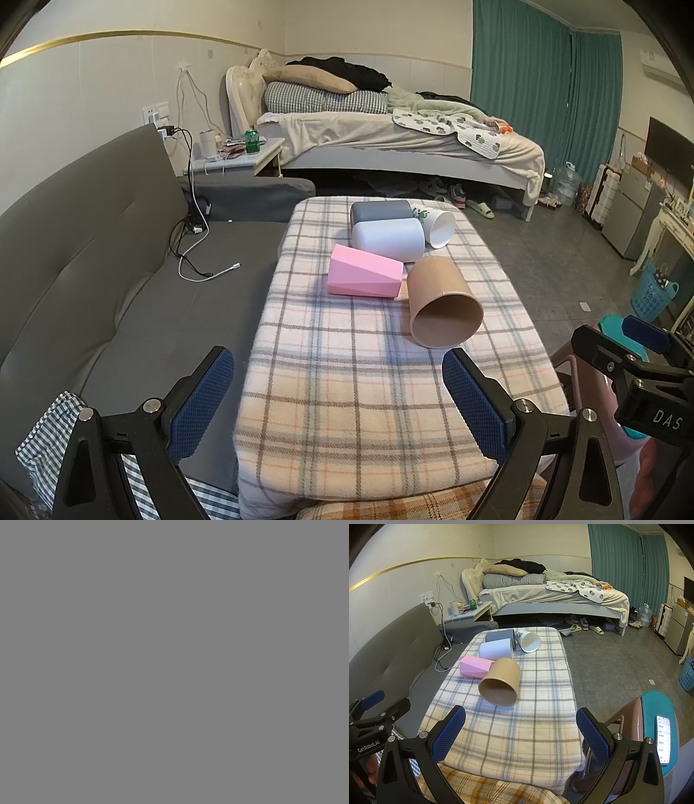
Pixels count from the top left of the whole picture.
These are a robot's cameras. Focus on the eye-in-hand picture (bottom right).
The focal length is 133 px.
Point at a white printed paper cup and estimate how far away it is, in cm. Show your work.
Location: (529, 641)
Endpoints: (515, 639), (540, 645)
Span in pixels = √((540 − 515)² + (645 − 639)²) = 26 px
Real span ≈ 8.7 cm
Depth = focal length × real span / span in pixels = 133 × 8.7 / 26 = 44.5 cm
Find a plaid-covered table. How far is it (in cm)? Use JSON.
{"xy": [521, 731], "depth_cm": 25.0}
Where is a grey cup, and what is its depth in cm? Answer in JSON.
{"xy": [500, 636], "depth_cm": 44.1}
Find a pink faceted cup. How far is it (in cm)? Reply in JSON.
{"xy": [475, 669], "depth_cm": 34.9}
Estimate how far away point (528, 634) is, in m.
0.423
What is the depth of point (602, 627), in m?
1.607
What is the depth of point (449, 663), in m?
0.807
